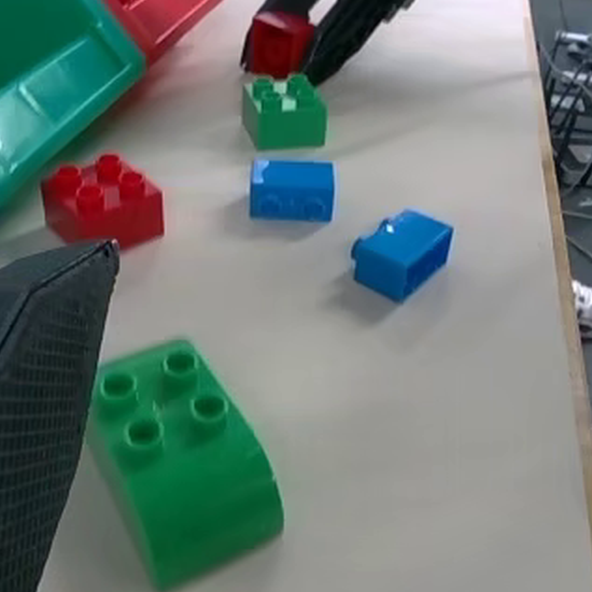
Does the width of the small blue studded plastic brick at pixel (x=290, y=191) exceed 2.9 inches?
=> no
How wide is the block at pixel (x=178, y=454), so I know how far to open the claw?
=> 1.3 inches
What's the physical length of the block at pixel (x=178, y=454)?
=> 2.1 inches
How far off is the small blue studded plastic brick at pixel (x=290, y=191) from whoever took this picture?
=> 10.6 inches
